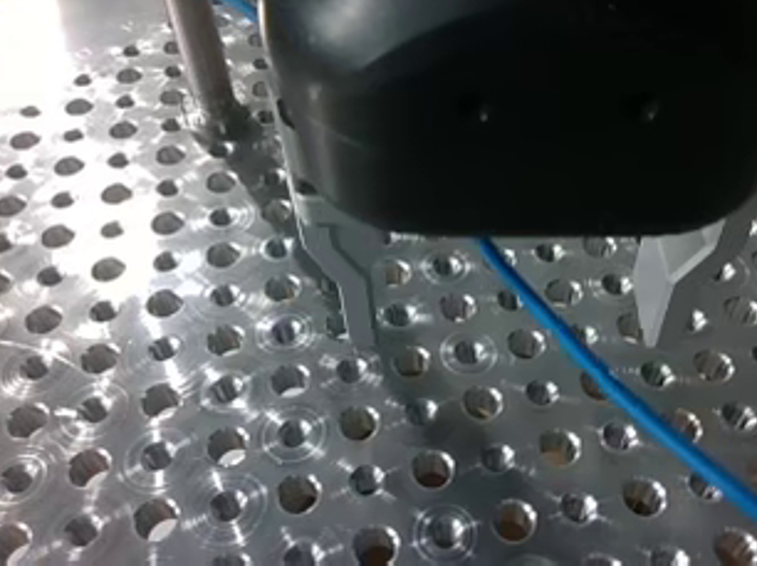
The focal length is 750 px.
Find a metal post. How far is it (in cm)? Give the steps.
Pixel: (189, 6)
Endpoints: (184, 58), (222, 47)
Span in pixels = sqrt((222 - 184)^2 + (58 - 47)^2) = 40 px
True span ≈ 1.1 cm
Depth = focal length * true span / span in pixels = 750 * 1.1 / 40 = 20.6 cm
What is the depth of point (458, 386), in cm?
17.6
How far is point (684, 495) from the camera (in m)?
0.160
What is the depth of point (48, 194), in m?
0.212
